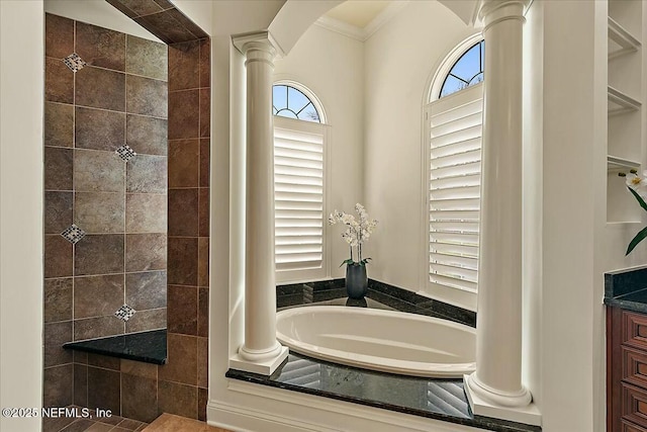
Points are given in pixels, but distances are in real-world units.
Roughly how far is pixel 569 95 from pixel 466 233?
1099 mm

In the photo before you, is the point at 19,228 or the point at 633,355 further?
the point at 633,355

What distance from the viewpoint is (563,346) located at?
1.20 metres

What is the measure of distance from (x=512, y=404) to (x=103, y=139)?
2733mm

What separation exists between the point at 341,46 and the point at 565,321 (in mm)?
2829

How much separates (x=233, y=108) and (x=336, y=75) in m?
1.67

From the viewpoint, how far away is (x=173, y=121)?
5.73 ft

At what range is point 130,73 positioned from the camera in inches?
88.8

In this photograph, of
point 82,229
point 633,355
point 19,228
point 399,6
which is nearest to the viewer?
point 19,228

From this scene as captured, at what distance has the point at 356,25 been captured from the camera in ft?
9.93

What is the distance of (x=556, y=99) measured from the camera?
122 cm

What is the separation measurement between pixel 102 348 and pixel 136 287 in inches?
17.2

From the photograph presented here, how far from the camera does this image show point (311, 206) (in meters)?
2.94

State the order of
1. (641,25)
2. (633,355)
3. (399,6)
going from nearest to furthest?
1. (633,355)
2. (641,25)
3. (399,6)

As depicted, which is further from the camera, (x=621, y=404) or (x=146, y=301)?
(x=146, y=301)

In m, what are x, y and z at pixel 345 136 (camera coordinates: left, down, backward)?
(-0.21, -0.77, -3.10)

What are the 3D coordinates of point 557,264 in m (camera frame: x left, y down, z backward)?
(-0.89, 0.18, -1.22)

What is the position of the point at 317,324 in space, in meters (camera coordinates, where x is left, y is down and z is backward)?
(0.04, 0.84, -2.47)

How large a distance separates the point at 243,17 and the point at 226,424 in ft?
6.93

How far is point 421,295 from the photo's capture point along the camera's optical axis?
2451mm

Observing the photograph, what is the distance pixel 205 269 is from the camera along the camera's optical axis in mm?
1699

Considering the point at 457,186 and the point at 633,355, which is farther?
the point at 457,186

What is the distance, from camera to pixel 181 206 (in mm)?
1736
